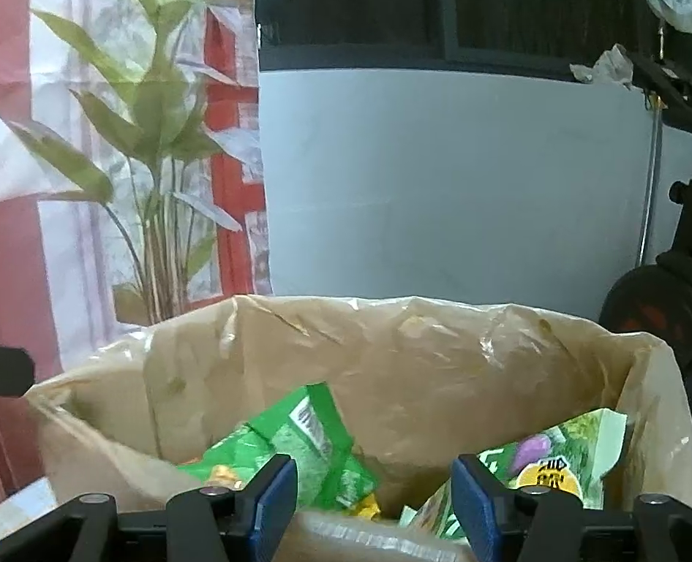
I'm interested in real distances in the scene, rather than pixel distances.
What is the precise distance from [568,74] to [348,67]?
0.67m

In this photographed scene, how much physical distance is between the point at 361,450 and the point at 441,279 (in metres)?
0.95

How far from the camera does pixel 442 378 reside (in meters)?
0.34

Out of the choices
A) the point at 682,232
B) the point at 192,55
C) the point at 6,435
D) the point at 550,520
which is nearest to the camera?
the point at 550,520

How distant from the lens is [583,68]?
1.37 meters

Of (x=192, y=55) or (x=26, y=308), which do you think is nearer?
(x=26, y=308)

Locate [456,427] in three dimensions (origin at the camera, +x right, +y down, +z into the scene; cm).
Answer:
(7.1, 9.4, 33.9)

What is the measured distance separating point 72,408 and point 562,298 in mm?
1369

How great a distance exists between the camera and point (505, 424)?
0.32 meters

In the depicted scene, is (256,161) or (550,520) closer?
(550,520)

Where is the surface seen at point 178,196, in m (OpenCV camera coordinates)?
(-0.229, -0.118, 0.722)

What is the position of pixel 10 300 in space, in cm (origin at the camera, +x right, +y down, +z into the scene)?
(-37.4, 1.2, 52.5)

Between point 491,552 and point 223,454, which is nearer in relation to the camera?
point 491,552

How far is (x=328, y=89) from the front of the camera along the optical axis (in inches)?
44.33

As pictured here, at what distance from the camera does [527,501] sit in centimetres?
8.9

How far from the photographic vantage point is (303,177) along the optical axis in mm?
1140

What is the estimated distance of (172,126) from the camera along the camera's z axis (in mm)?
693

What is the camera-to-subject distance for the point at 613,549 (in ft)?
0.25

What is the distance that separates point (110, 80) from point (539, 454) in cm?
62.6

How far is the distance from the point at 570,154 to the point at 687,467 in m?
1.34

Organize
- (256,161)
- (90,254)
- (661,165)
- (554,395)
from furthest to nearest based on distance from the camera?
(661,165), (256,161), (90,254), (554,395)

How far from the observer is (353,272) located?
4.008ft

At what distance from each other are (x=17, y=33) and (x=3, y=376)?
502 mm
